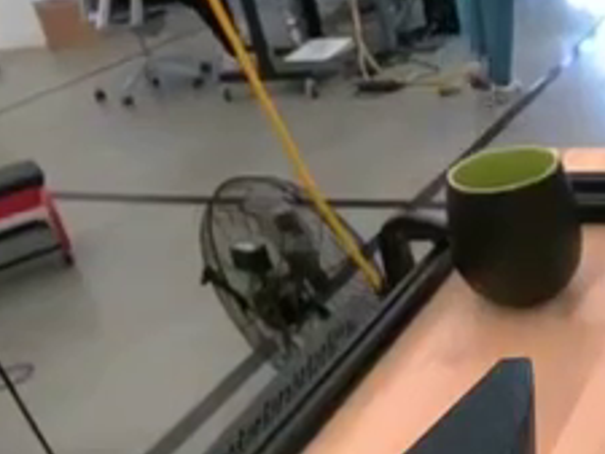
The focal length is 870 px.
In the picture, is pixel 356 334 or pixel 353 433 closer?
pixel 353 433

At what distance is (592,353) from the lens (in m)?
0.57

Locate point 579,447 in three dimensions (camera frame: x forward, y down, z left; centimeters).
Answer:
(49.2, 13.1, -16.1)

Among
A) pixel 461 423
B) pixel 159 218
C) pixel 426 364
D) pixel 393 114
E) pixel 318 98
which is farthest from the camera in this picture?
pixel 318 98

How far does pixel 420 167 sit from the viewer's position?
10.976 feet

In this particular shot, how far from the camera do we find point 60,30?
21.003ft

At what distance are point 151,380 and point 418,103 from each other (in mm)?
2146

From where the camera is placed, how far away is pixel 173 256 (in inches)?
123.90

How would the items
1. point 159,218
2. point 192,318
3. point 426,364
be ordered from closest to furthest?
point 426,364 < point 192,318 < point 159,218

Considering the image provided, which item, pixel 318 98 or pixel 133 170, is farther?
pixel 318 98

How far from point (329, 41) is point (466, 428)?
4.92 metres

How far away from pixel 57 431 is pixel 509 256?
1.91 metres

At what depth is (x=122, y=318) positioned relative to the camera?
9.229ft

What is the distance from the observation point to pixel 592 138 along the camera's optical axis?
3.18 m

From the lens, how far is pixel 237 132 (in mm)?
4270

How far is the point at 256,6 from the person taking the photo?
5.10m

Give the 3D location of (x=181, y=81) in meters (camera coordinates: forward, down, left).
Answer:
(5.427, -0.850, 0.671)

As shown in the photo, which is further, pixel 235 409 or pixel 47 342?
pixel 47 342

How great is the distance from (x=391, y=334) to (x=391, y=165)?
2831 millimetres

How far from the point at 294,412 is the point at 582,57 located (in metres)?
3.94

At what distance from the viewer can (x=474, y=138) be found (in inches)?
137.08

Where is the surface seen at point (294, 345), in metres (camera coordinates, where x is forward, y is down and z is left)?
(1.959, 0.258, 0.010)

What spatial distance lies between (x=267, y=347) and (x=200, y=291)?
799mm
